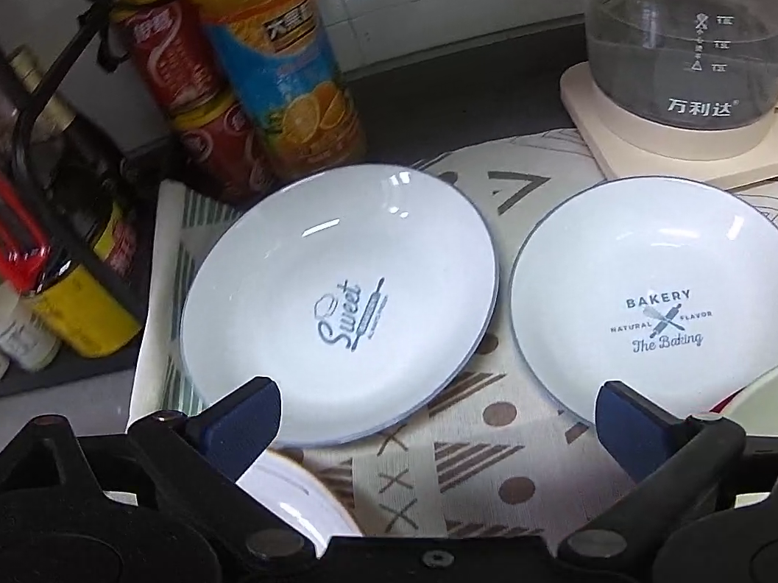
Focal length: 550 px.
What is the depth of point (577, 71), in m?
0.436
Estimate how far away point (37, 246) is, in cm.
29.1
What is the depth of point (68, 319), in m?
0.313
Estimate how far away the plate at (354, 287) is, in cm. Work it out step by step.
Actual size ≈ 20.2 cm
Edges: (191, 380), (487, 231)
Apparent size = √((487 - 191)² + (380 - 231)²) = 331 px
Depth = focal length · actual size / apparent size = 550 · 20.2 / 331 = 33.6 cm
